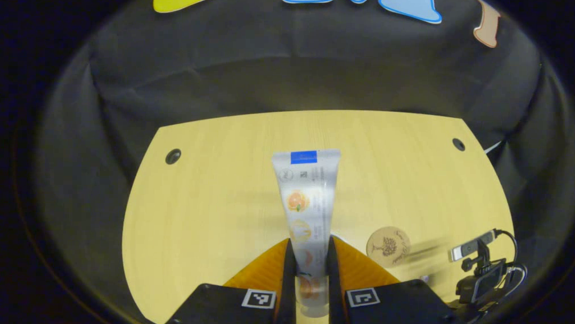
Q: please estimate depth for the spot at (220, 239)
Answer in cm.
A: The camera is 34.4 cm from the spot at (220, 239).
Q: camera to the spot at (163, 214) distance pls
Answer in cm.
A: Looks like 38.9 cm.
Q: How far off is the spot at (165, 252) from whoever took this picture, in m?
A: Maybe 0.323 m.
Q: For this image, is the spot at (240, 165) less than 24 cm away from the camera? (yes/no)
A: no
